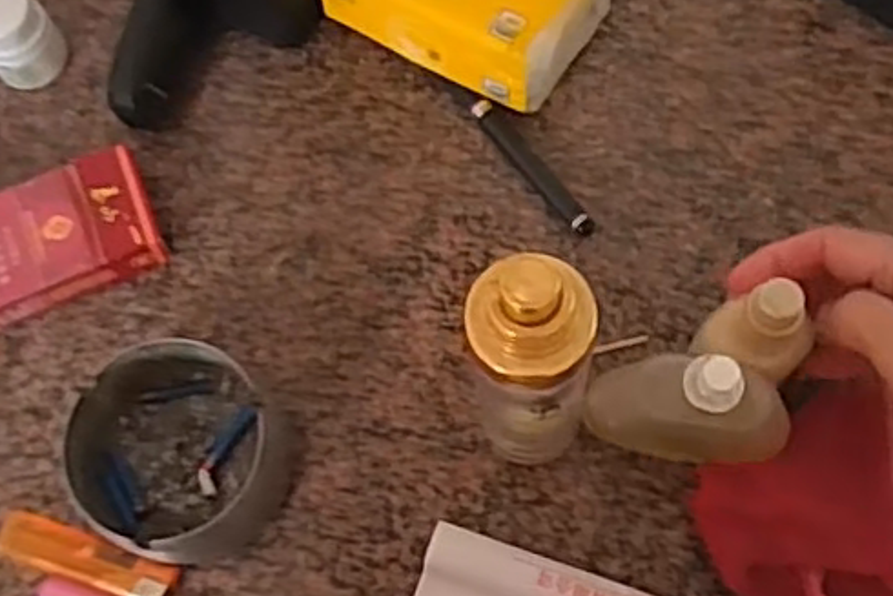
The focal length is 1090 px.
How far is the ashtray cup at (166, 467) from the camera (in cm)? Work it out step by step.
Edge pixels: (60, 457), (299, 455)
True size ≈ 10.2 cm
Size in pixels = sqrt((299 - 60)^2 + (457 - 455)^2) = 239 px
Distance from the camera = focal length * true size / size in pixels = 1090 * 10.2 / 239 = 46.5 cm
